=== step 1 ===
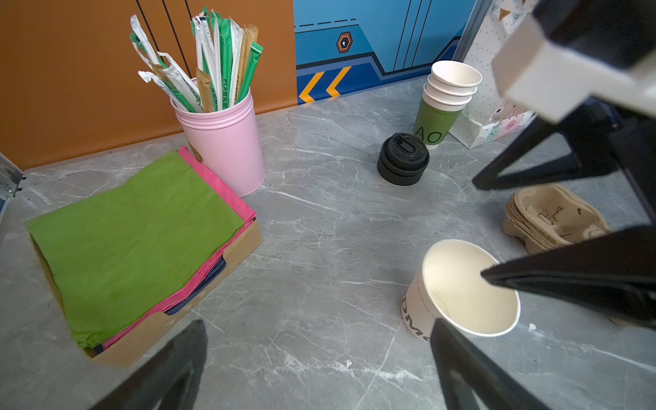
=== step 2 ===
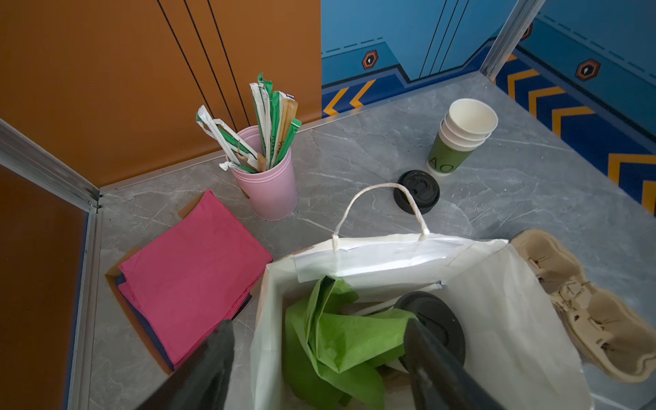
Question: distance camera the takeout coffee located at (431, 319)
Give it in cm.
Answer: approximately 26cm

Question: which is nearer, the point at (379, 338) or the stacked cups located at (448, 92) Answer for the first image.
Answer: the point at (379, 338)

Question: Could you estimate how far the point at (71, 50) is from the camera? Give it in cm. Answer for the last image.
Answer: approximately 36cm

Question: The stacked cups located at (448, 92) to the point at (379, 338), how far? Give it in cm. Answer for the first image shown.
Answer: approximately 39cm

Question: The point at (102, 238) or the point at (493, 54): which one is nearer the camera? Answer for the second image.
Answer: the point at (102, 238)

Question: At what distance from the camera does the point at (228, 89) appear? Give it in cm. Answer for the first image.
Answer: approximately 34cm

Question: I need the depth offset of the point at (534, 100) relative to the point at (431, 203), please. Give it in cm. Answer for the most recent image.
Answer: approximately 21cm

